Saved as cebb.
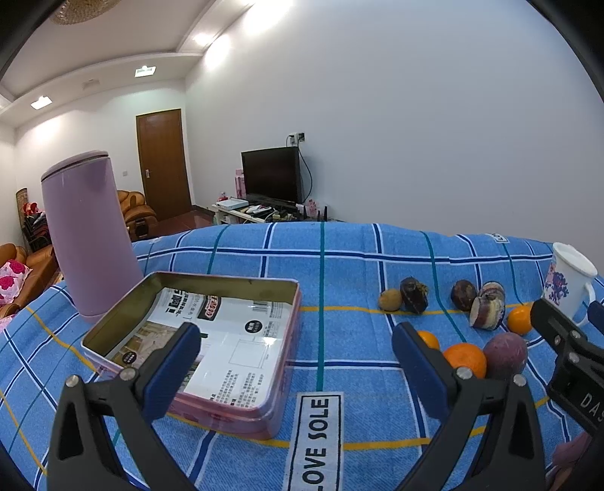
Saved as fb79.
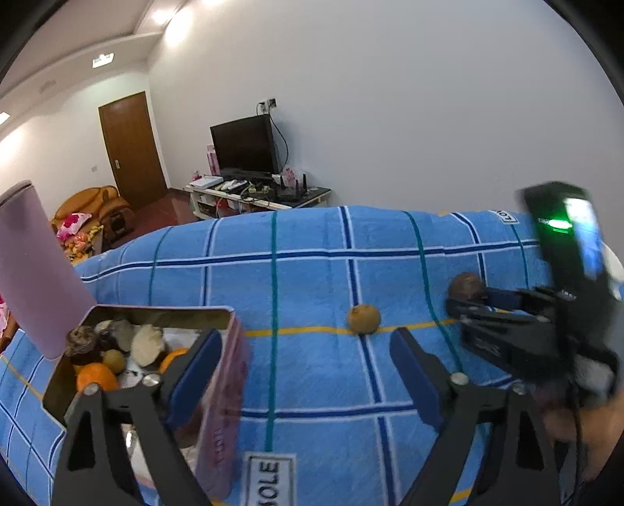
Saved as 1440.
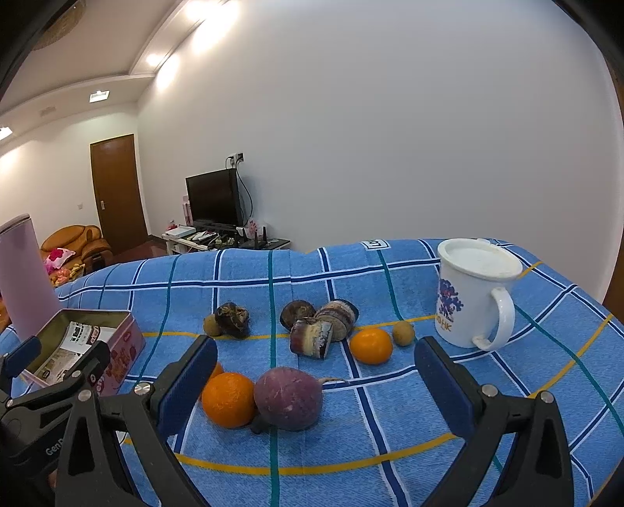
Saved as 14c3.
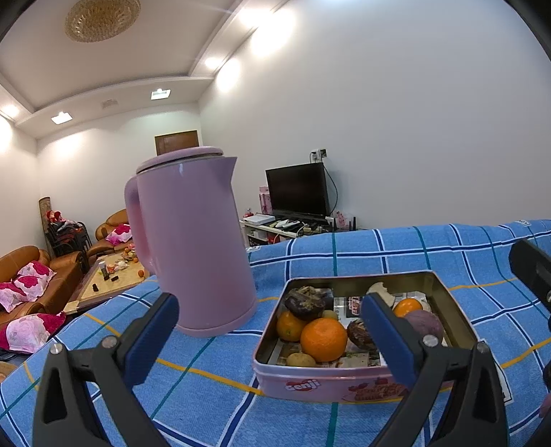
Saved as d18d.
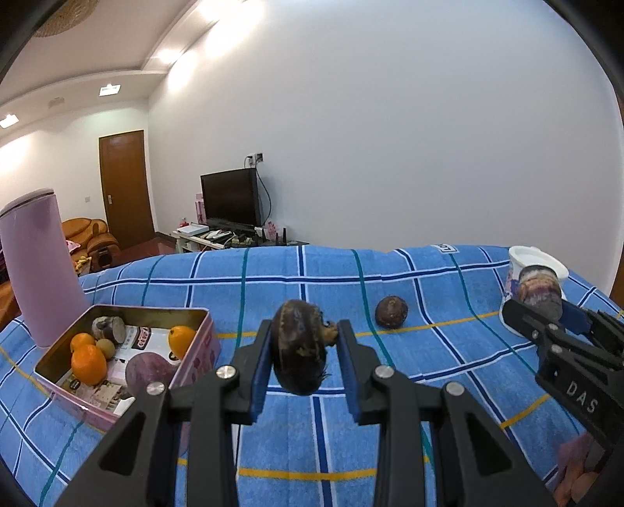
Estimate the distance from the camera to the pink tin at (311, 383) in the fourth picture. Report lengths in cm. 13.5 centimeters.
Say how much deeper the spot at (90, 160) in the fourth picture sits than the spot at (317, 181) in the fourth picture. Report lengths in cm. 112.8 centimeters.
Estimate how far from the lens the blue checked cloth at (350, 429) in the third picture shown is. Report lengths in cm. 15.2 centimeters.
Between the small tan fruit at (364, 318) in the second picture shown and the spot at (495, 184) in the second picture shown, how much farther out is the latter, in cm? 59.3 centimeters.
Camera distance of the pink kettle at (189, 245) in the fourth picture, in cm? 22.9 centimeters.
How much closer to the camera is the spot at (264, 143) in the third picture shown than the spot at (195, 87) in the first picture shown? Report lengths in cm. 131.5 centimeters.
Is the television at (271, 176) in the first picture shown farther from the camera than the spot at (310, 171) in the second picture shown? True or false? True.
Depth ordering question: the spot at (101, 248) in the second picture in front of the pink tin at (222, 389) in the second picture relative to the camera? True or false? False.
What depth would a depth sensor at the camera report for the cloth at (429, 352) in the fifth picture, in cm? 21.9 centimeters.
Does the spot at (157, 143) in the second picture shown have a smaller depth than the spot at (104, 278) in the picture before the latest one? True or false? False.
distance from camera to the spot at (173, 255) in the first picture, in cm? 33.8 centimeters.
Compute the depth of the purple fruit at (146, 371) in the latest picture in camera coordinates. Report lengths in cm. 14.6 centimeters.
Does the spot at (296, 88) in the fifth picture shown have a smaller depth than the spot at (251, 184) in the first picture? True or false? True.
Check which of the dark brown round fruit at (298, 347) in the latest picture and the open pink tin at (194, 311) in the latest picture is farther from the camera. The open pink tin.
